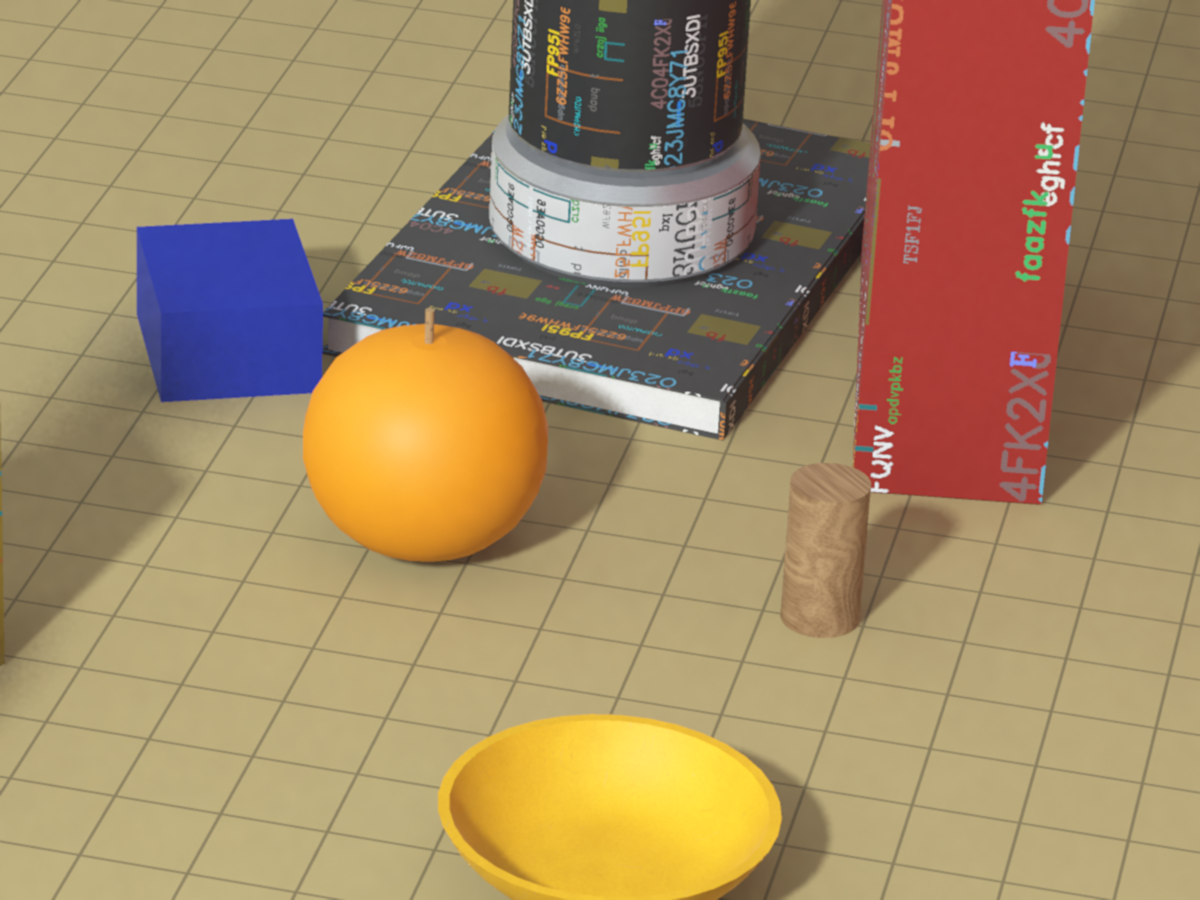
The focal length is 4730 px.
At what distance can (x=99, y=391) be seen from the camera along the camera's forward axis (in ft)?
4.701

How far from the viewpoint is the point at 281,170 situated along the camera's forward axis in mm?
1573

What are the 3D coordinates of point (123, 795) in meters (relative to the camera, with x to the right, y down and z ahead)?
(-0.125, 0.091, 1.240)

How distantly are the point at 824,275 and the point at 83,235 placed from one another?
9.43 inches

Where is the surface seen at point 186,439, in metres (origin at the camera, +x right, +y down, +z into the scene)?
(-0.123, -0.003, 1.409)

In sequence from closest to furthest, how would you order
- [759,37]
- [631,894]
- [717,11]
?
[631,894] < [717,11] < [759,37]

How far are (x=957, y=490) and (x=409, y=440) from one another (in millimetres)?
180

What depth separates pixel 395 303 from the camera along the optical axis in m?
1.462

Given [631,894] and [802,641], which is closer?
[631,894]

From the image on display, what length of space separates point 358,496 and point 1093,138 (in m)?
0.403

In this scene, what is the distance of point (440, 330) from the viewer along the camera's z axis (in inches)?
52.78

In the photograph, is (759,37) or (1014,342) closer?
(1014,342)

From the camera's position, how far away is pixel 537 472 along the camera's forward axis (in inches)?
52.62

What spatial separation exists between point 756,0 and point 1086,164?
0.167 m

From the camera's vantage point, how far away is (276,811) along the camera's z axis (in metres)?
1.236

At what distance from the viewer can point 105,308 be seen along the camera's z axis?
58.29 inches

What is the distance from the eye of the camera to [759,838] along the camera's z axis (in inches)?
47.36
